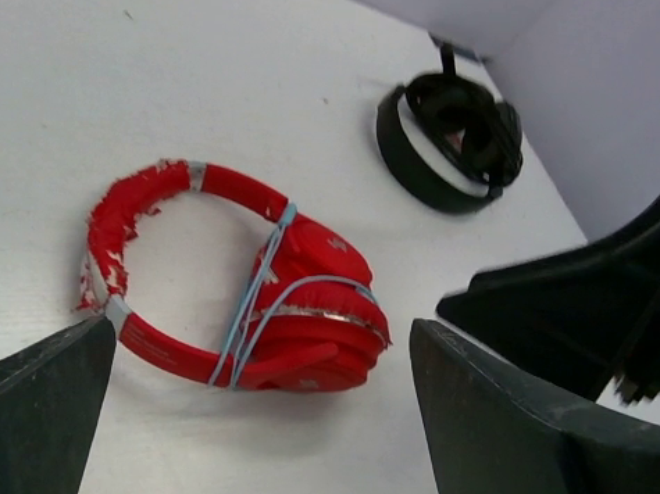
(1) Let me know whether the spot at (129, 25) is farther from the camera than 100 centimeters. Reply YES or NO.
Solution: NO
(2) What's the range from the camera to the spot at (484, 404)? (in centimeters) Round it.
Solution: 10
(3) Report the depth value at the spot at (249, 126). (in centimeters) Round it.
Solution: 48
